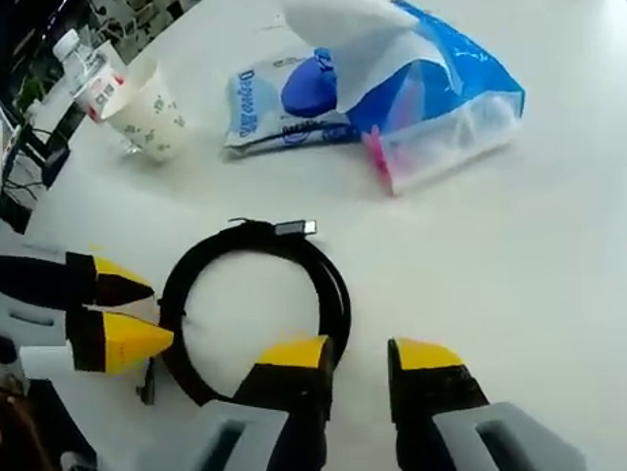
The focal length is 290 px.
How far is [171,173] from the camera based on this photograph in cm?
23.7

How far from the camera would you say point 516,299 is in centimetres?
12.4

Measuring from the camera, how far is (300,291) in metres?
0.162

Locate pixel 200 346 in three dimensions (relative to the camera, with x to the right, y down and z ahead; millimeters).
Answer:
(-75, 72, 167)

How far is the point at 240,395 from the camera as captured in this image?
0.071 m

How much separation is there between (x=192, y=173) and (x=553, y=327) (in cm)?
28.1

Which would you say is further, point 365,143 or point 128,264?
point 128,264

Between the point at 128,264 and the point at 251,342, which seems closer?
the point at 251,342

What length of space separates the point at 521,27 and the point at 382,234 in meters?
0.319

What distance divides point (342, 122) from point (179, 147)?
161 mm

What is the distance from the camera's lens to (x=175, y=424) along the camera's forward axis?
5.87 inches

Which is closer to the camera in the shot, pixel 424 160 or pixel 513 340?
pixel 513 340

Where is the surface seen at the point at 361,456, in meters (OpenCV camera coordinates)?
(0.020, 0.118, 0.117)

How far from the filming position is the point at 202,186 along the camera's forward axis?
21.6cm

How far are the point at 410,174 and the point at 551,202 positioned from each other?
97 millimetres

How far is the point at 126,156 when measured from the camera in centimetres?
28.2

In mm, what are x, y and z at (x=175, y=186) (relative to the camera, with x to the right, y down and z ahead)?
(-121, -40, 228)

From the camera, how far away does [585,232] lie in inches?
4.71

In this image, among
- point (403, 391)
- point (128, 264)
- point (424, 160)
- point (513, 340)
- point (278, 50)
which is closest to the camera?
point (403, 391)

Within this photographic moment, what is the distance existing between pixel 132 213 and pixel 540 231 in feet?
1.073

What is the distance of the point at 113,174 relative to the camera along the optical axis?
27.9 cm

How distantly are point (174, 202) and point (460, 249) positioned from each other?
0.215 meters

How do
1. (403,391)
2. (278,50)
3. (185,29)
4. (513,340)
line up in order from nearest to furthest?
(403,391) < (513,340) < (278,50) < (185,29)
